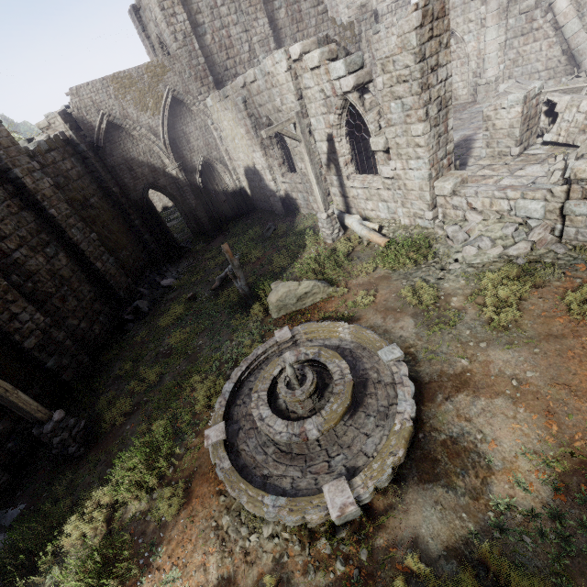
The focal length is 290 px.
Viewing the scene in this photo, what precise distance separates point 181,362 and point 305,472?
237 inches

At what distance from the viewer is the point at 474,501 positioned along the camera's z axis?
159 inches

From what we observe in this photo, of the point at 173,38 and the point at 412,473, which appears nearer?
the point at 412,473

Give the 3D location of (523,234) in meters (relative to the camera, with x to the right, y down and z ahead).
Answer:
(5.66, -1.46, 7.23)

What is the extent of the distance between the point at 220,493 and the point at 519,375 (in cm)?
577

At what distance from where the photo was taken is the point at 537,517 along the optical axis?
12.1 feet

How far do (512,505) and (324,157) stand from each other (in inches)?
485

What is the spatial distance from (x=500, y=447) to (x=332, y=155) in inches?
440

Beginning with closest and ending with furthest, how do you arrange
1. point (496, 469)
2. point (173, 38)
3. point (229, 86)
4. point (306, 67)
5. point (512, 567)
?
point (512, 567) < point (496, 469) < point (306, 67) < point (229, 86) < point (173, 38)

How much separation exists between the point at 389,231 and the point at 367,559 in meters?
9.33

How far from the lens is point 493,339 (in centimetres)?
575

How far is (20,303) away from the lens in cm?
959

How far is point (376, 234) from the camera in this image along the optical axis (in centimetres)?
995

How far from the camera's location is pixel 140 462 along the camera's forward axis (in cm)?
643

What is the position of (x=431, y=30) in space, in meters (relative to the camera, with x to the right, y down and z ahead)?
(3.37, -6.41, 7.16)

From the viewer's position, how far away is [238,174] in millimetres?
20922

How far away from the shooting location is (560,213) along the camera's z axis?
6.97m

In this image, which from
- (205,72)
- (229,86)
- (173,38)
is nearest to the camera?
(229,86)

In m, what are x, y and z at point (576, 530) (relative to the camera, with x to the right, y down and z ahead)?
(3.36, 2.82, 3.49)

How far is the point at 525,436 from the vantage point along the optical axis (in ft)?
14.4

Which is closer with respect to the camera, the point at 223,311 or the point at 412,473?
the point at 412,473

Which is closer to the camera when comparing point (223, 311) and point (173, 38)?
point (223, 311)

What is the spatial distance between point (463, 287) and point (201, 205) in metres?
17.6
